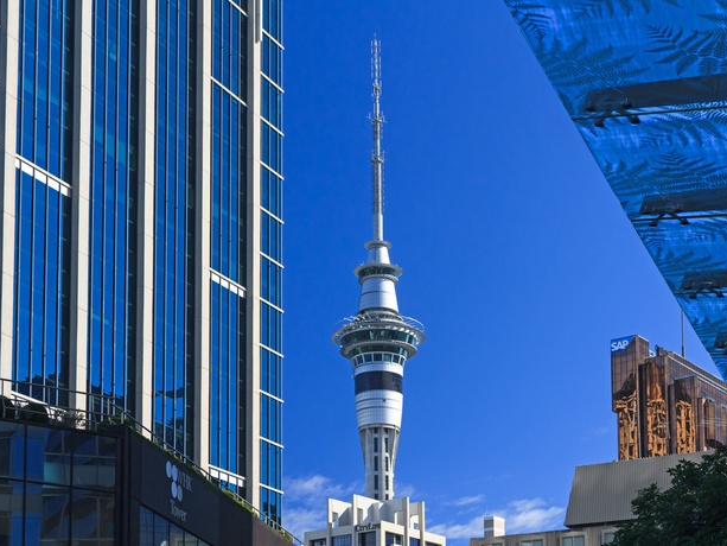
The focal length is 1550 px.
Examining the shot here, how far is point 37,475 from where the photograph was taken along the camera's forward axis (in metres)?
46.6

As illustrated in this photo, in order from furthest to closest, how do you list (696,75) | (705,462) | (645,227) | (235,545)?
(235,545) > (705,462) > (645,227) > (696,75)

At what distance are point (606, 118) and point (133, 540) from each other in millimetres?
31774

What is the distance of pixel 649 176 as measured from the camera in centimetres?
2295

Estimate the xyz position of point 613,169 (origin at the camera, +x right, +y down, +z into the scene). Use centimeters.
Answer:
(365, -152, 2269)

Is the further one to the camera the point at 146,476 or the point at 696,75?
the point at 146,476

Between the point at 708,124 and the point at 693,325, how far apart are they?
25.5 ft

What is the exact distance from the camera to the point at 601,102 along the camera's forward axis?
835 inches

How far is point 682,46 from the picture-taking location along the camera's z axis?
1989 cm

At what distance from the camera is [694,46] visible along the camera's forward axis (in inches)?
780

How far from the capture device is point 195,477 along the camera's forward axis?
57.3 m

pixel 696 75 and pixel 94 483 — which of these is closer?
pixel 696 75

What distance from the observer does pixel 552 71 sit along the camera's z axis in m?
20.7

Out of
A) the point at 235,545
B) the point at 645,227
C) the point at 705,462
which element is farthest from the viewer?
the point at 235,545

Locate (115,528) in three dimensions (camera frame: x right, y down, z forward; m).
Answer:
(-7.77, 8.01, 48.79)

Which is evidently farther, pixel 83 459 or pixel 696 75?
pixel 83 459

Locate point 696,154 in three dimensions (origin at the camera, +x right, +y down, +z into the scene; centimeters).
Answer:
(480, -170, 2237)

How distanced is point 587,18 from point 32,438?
102ft

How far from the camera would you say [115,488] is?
4885 cm

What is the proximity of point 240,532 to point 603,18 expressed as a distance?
46589 mm

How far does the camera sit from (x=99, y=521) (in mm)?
48416

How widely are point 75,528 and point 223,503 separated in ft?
45.6

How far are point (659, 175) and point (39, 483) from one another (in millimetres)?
28697
